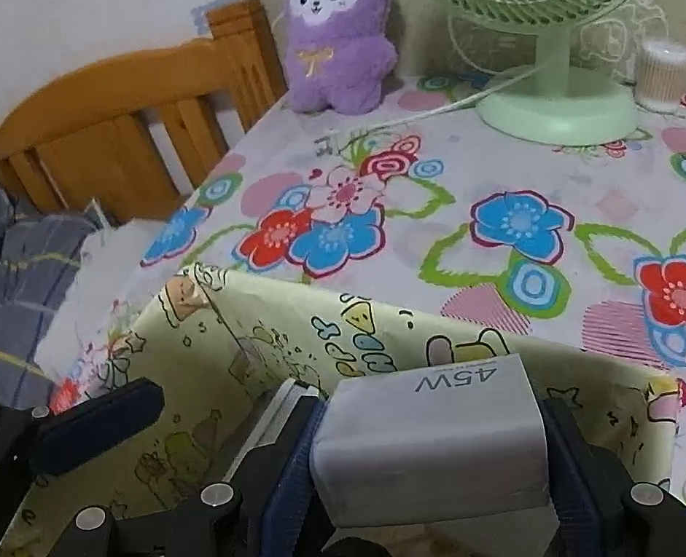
the grey charger at (429,441) / point (419,220) distance (centimetres) ... 24.9
camera-to-grey charger at (429,441) distance (centimetres) ... 9.4
depth order point (671,135) vs point (467,258) - farther ... point (671,135)
lens-to-point (206,414) distance (centimetres) ... 20.6
point (238,421) distance to camera (centimetres) ... 22.3
